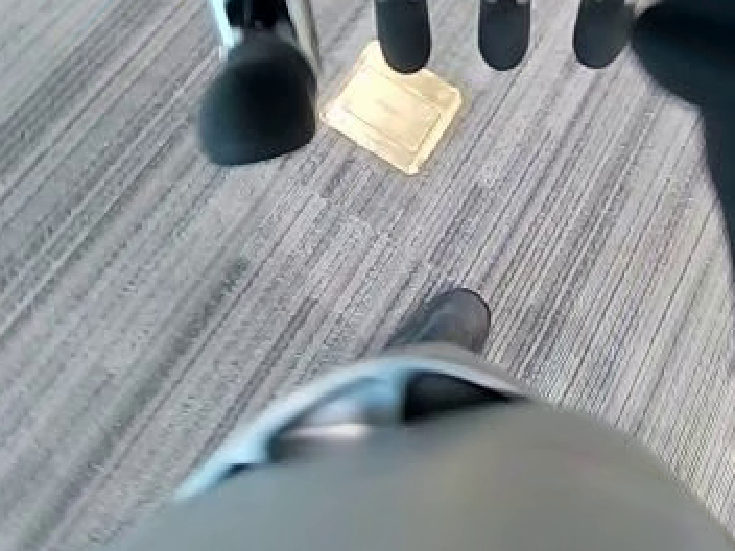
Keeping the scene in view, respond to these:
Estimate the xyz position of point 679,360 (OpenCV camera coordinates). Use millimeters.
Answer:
(293, 80, 580)

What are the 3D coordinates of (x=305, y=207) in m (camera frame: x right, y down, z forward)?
(-0.055, -0.063, 0.615)

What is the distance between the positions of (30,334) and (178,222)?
0.481 feet

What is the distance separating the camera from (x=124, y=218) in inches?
24.07

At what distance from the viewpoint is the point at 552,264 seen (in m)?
0.604

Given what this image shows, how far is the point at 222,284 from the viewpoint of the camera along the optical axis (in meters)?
0.597

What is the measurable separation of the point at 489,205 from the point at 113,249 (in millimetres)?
335

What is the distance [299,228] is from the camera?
609 mm

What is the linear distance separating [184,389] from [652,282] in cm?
43.3

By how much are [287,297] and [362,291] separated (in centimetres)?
6.5

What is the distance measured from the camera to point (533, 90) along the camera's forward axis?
65.8cm

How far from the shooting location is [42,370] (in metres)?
0.583

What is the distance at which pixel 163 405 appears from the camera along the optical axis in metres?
0.573

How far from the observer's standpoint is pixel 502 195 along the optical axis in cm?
62.2

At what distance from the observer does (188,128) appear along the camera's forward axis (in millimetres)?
632

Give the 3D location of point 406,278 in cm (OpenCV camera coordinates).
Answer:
(3.6, 0.3, 59.8)

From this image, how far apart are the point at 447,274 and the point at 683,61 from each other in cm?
53.6

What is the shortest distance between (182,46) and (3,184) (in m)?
0.197
